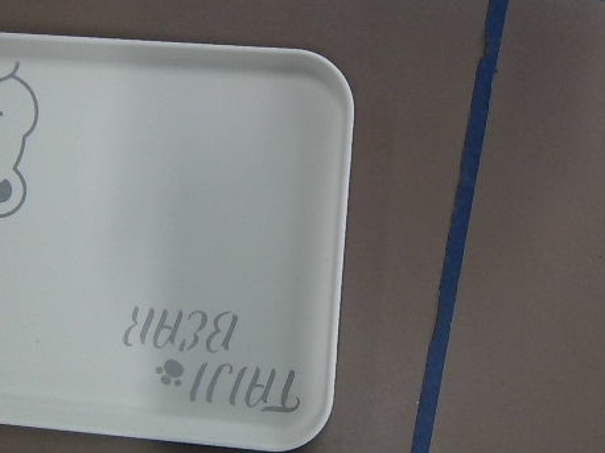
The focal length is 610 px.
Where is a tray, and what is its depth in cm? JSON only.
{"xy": [131, 201], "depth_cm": 35.0}
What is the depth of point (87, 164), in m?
0.351
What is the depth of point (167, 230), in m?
0.350
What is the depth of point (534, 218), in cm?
33.8
